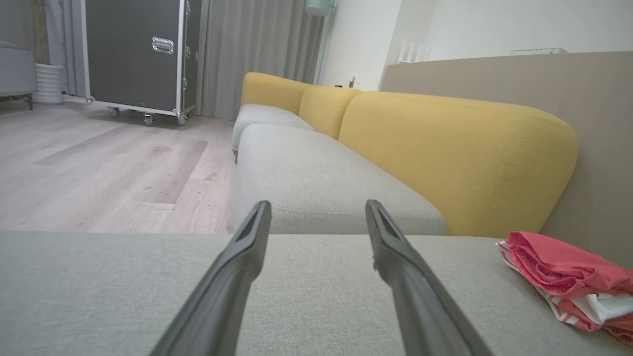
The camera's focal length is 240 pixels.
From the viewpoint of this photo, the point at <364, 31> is 2.062 m away.
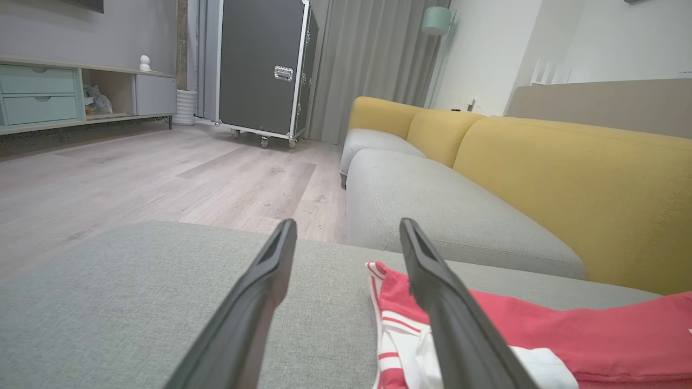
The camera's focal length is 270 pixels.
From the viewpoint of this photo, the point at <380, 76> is 3.325 m away.
